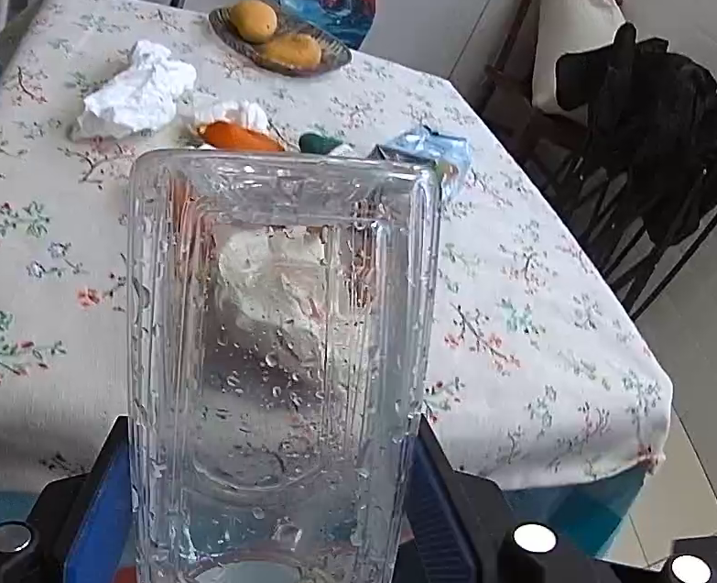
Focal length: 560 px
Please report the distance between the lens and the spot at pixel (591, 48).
127.6 centimeters
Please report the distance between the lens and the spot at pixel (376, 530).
11.6 centimeters
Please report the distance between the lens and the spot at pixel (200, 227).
10.2 centimeters
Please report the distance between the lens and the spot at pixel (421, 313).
11.0 centimeters
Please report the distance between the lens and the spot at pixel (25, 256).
22.8 centimeters
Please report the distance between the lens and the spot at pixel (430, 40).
145.5 centimeters
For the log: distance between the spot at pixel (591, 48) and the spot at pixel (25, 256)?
143.2 centimeters
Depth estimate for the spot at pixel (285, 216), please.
10.5 centimeters
